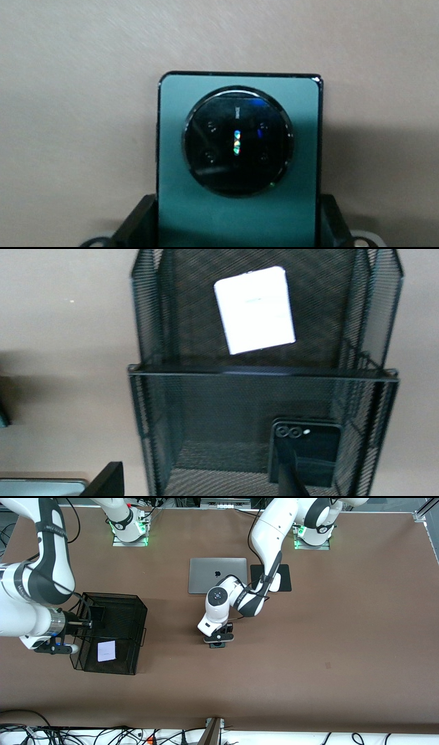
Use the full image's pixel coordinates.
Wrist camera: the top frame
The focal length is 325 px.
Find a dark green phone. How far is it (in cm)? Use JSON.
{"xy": [237, 173], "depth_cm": 13.2}
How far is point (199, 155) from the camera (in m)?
0.132
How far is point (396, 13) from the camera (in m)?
0.154
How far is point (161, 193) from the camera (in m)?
0.136
